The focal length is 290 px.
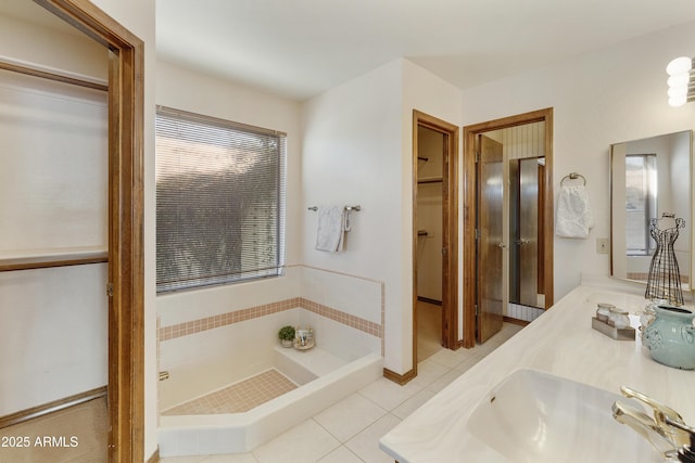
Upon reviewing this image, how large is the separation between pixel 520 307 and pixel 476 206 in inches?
59.0

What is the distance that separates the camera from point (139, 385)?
1.30 metres

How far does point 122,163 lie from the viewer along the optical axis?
1.27 metres

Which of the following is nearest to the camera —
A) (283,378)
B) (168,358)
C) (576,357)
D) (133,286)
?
(576,357)

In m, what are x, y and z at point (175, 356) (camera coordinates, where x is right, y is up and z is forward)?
(-1.31, -0.95, 2.21)

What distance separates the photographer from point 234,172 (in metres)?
2.62

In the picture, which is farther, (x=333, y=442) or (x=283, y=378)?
(x=283, y=378)

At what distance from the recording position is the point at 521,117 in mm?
2355

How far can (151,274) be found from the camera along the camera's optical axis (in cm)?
139

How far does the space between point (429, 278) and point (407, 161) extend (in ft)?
8.27

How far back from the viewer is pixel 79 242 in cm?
166

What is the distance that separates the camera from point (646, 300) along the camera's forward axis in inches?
63.6

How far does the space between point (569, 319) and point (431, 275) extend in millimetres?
2885

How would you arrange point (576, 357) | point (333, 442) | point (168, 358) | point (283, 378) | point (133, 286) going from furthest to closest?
point (283, 378) → point (168, 358) → point (333, 442) → point (133, 286) → point (576, 357)

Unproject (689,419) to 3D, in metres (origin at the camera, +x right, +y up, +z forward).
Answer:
(0.82, -0.45, 0.70)

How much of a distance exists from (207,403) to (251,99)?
263cm

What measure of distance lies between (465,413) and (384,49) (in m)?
2.17

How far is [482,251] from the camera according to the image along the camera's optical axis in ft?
9.00

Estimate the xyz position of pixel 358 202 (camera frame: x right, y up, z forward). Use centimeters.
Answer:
(10, 25, 248)

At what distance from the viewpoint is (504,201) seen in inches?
127

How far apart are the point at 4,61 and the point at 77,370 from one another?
1699mm

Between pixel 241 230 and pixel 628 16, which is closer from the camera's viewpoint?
pixel 628 16

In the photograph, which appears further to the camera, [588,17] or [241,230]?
[241,230]
